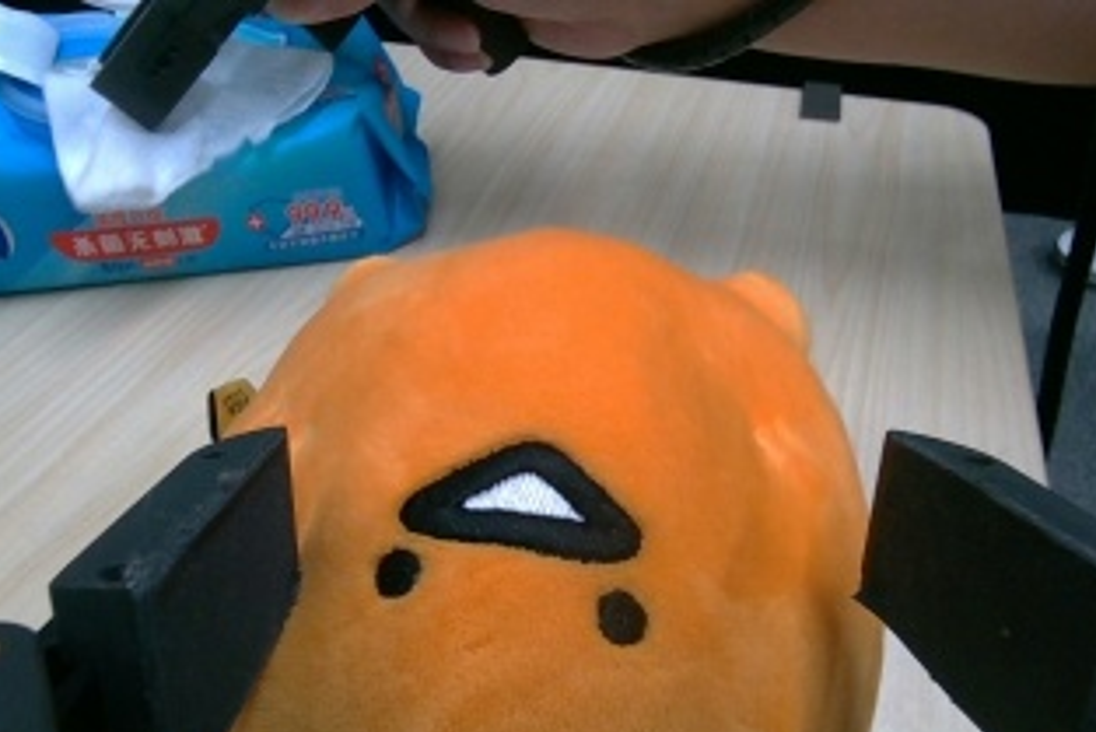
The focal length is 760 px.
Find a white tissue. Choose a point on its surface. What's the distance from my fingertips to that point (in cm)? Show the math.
Where the fingertips would meet: pixel (579, 471), depth ≈ 11.4 cm
White tissue: pixel (124, 166), depth ≈ 25.8 cm
Forward = object depth − fingertip depth = 25.8 − 11.4 = 14.4 cm
Right of the fingertips ≈ -14.3 cm
Down from the fingertips ≈ -9.4 cm
Straight-line distance = √(forward² + right² + down²) = √(14.4² + (-14.3)² + (-9.4)²) = 22.4 cm
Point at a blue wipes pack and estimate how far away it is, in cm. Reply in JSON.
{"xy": [15, 194], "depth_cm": 26.8}
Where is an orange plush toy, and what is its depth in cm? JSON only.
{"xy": [572, 663], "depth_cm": 8.1}
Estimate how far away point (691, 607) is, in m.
0.085
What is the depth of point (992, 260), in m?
0.307
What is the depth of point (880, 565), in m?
0.092
